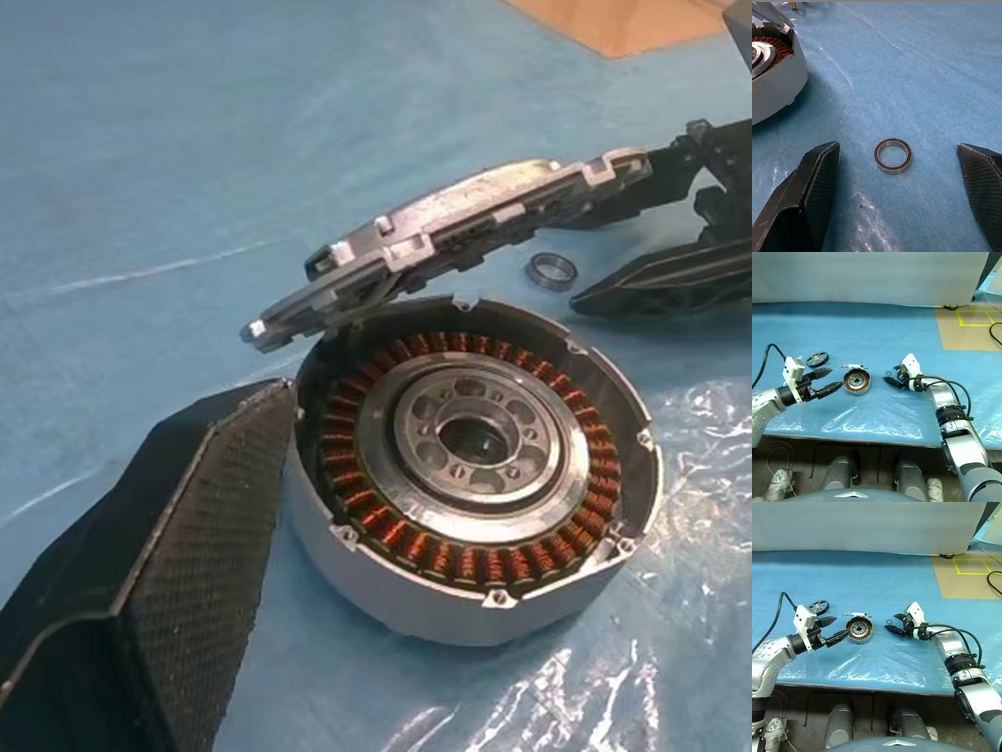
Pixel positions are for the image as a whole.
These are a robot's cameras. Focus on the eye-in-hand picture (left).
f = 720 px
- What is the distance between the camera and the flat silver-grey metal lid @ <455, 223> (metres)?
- 0.141 metres, roughly.
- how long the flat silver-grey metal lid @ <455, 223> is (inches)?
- Looks like 3.7 inches.
